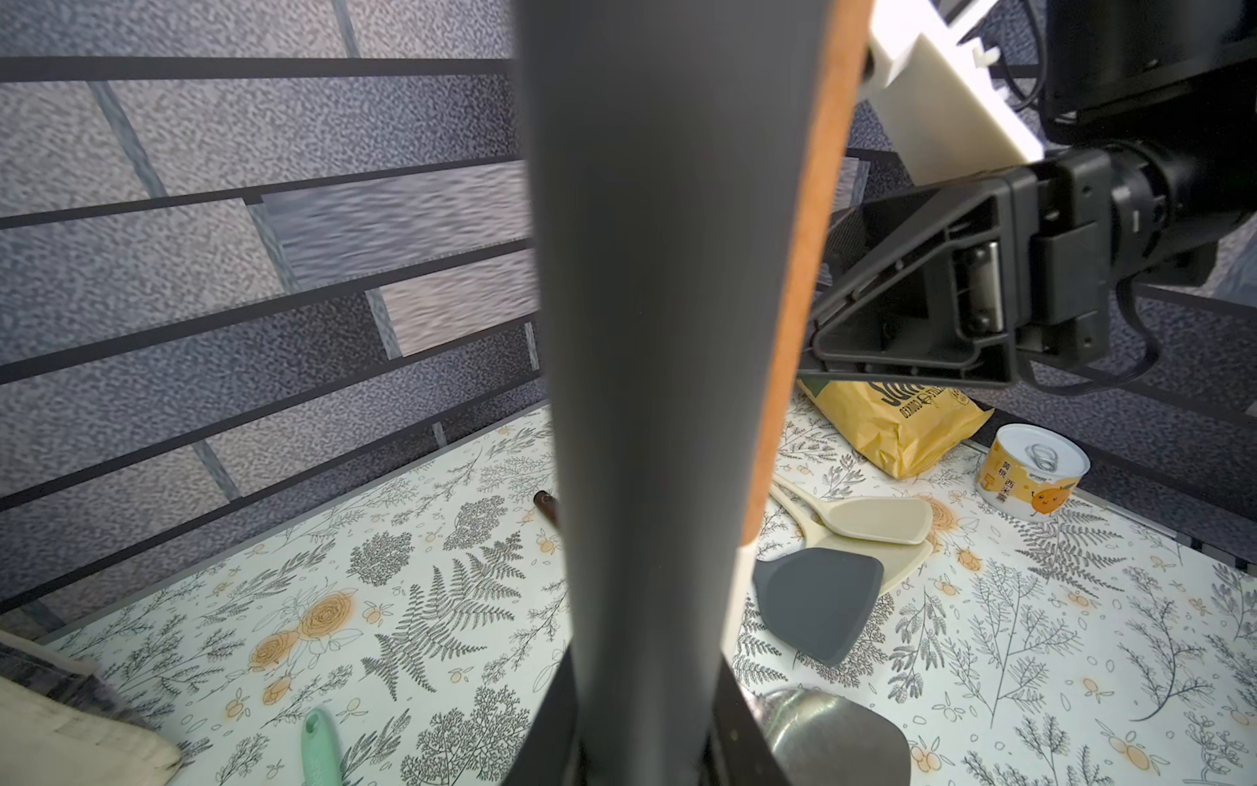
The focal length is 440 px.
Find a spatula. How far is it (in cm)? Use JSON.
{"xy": [892, 519], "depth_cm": 43.1}
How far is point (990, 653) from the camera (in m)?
0.352
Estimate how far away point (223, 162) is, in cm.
36.5
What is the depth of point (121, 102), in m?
0.320
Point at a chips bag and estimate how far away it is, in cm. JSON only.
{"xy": [901, 421], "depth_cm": 51.5}
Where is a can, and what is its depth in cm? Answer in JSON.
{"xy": [1036, 465], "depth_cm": 43.3}
